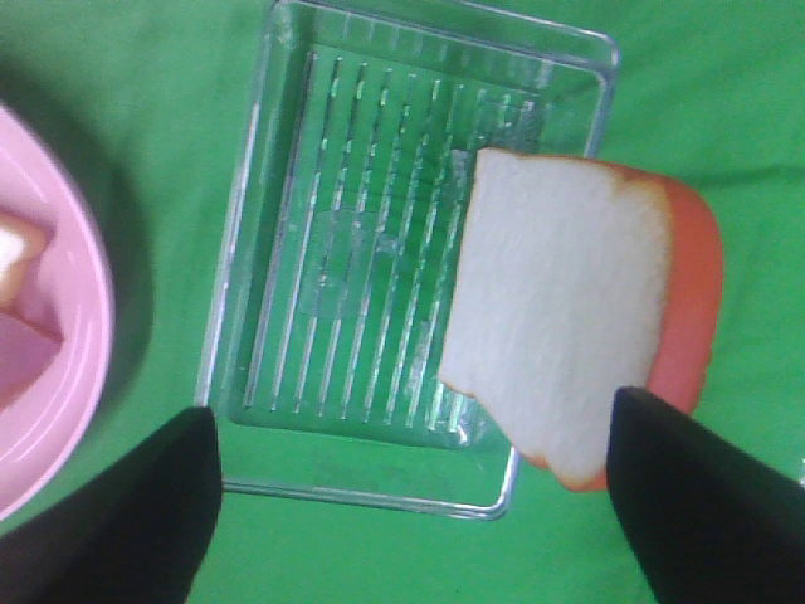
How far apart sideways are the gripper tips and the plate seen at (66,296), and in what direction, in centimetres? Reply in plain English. Compared with the fingertips, the plate seen at (66,296) sits off to the side by 14.1 centimetres left.
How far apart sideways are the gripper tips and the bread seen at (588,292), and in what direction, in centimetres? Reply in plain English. Compared with the fingertips, the bread seen at (588,292) sits off to the side by 5.9 centimetres right.
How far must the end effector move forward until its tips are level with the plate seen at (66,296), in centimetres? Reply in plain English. Ignoring sideways offset, the plate seen at (66,296) is ahead of the fingertips along the gripper's pointing direction by 15.2 centimetres.
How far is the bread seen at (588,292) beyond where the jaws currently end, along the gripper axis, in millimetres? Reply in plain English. The gripper's remaining advance to be level with the bread seen at (588,292) is 77 millimetres.
